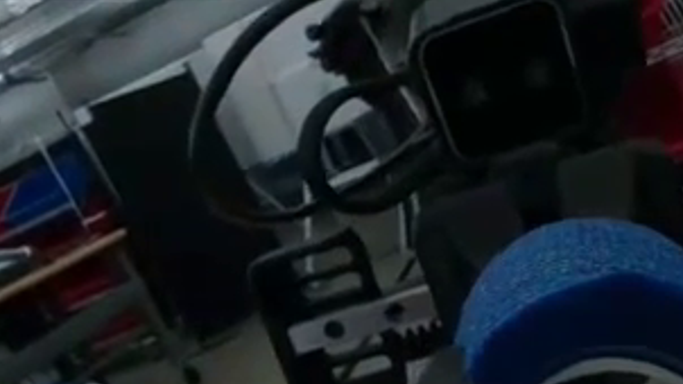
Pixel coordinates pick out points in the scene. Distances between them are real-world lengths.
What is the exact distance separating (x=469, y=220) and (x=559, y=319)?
0.10 meters

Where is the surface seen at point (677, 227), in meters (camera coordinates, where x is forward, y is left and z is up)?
(0.176, -0.085, -0.009)

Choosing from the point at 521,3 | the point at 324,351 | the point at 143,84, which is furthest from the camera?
the point at 143,84

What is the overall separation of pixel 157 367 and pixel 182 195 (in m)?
1.10

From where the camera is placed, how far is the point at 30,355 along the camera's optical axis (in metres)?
3.54

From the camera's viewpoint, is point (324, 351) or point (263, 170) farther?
point (263, 170)

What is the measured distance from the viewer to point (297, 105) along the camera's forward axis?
5.18 m

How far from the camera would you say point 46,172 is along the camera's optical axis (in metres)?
5.14

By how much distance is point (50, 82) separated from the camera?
5651 millimetres

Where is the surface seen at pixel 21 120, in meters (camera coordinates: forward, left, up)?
(5.671, 2.282, 0.498)

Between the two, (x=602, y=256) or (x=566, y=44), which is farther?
(x=566, y=44)

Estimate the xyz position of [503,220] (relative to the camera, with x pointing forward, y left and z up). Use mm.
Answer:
(184, -42, -7)

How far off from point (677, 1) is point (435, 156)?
71.89 inches

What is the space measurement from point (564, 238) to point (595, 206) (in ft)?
0.26

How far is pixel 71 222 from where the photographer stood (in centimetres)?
502.5

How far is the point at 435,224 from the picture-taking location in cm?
19.1

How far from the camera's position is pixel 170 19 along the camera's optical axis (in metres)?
5.50

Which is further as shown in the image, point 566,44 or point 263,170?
point 263,170

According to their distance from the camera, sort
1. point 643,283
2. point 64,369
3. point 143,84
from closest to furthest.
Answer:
point 643,283 < point 64,369 < point 143,84

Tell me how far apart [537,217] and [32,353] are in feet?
12.33

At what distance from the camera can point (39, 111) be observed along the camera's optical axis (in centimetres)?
567.4

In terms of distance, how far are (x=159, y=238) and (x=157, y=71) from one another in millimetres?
1378

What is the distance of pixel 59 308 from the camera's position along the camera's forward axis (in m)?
4.11
